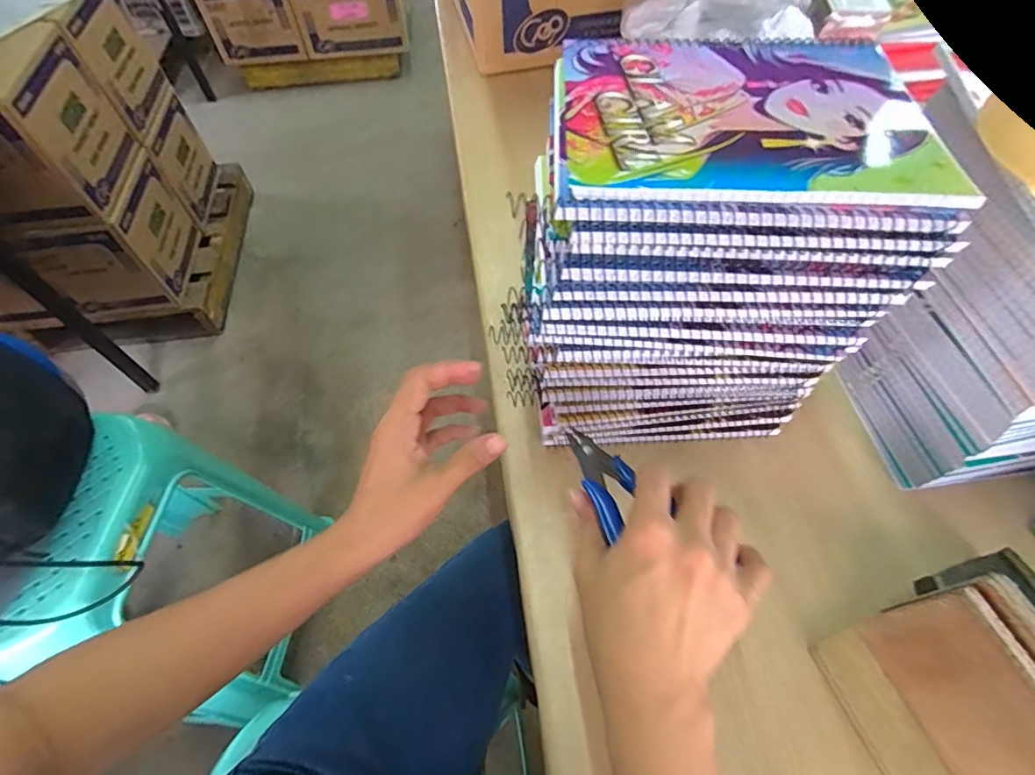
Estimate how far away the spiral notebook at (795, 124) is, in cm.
28.9
